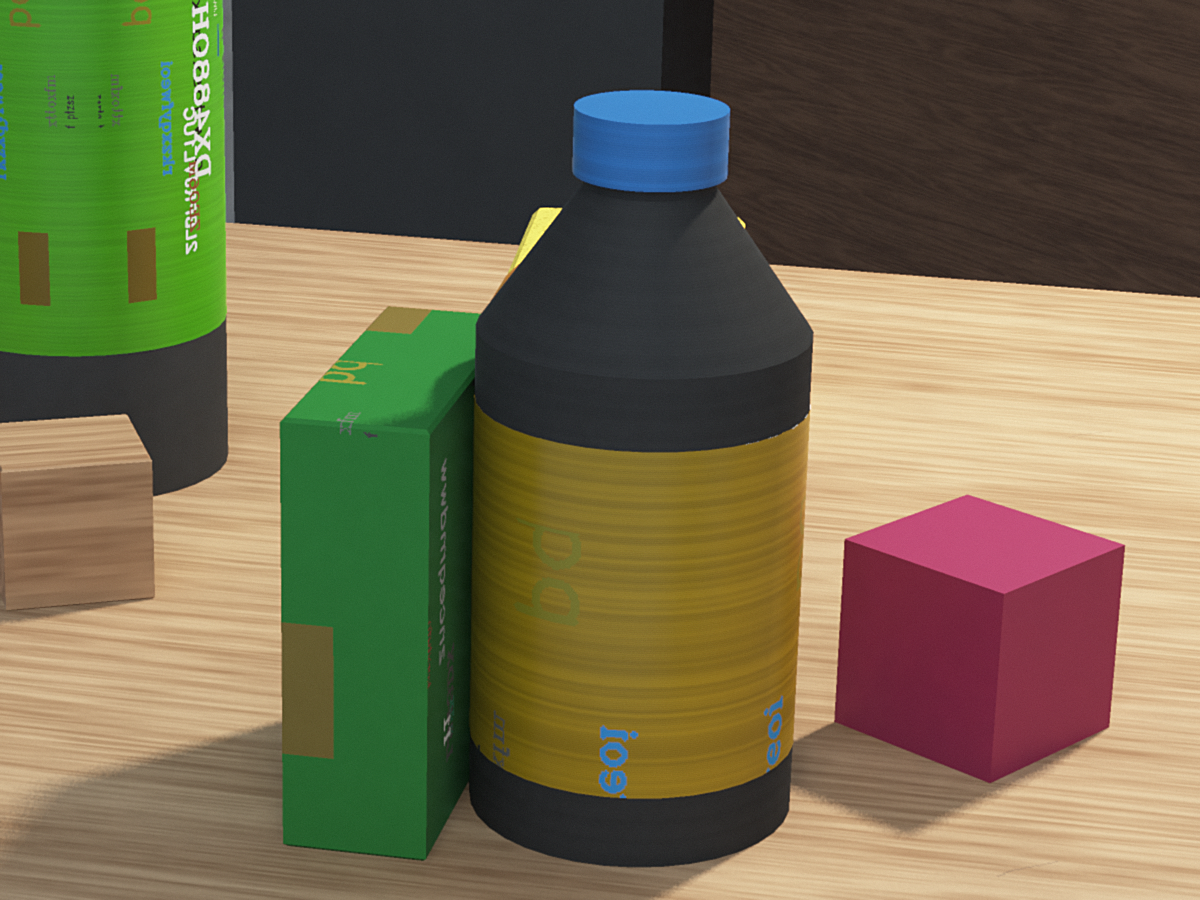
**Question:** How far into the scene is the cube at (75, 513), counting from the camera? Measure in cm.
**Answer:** ~71.9 cm

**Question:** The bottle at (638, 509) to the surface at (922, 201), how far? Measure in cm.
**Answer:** ~325.7 cm

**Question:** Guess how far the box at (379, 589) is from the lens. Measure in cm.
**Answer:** ~58.7 cm

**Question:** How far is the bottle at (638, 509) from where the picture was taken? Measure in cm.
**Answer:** ~58.0 cm

